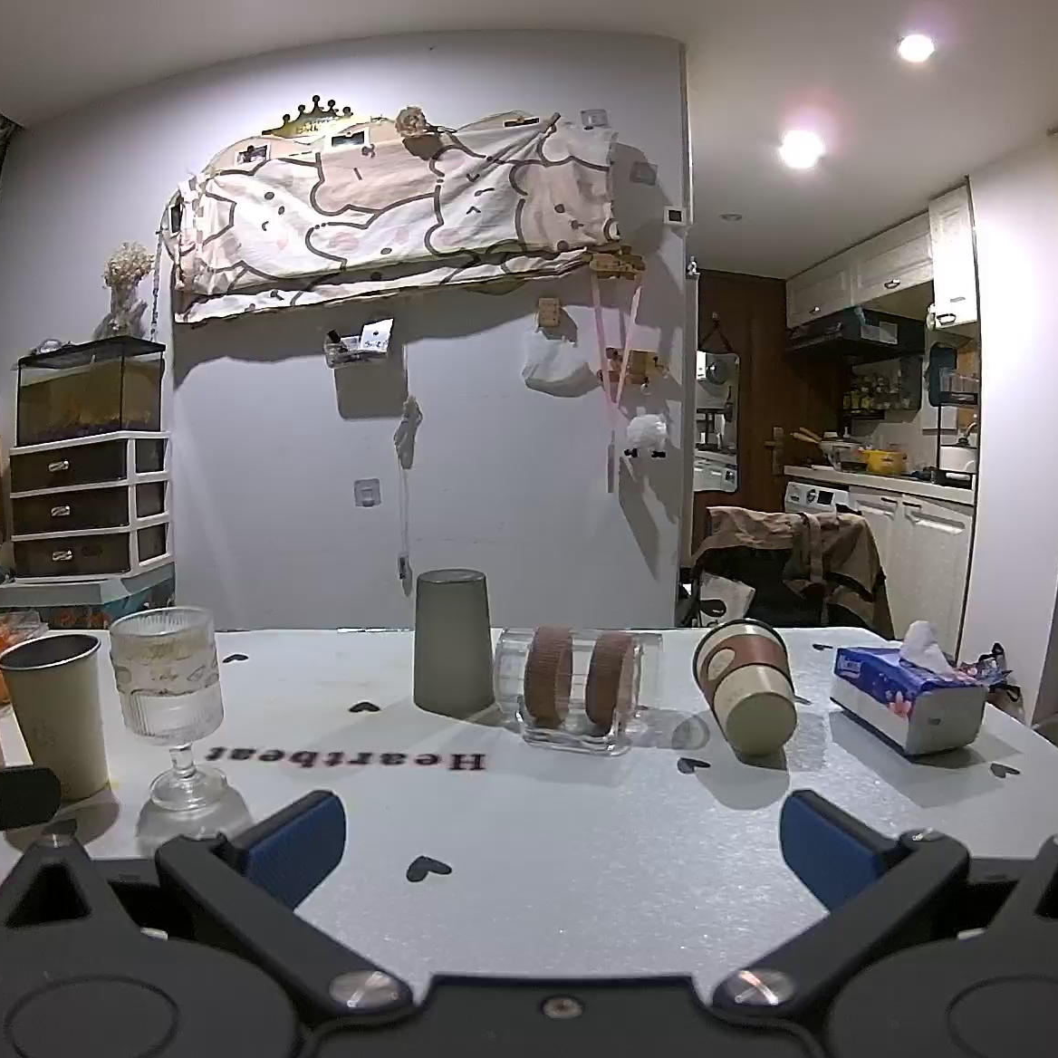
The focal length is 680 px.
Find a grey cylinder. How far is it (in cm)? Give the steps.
Position in the image: (450, 615)
Endpoints: (414, 643), (491, 643)
Apparent size = 491 - 414 = 77 px
Physical size ~ 6.7 cm
Distance from the camera = focal length * physical size / apparent size = 680 * 6.7 / 77 = 59.2 cm
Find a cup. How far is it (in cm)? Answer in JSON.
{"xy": [52, 680], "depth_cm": 34.1}
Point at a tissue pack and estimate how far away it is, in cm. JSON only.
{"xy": [923, 709], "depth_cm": 46.1}
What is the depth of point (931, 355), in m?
2.541
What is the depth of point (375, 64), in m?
1.069
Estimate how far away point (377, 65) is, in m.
1.070
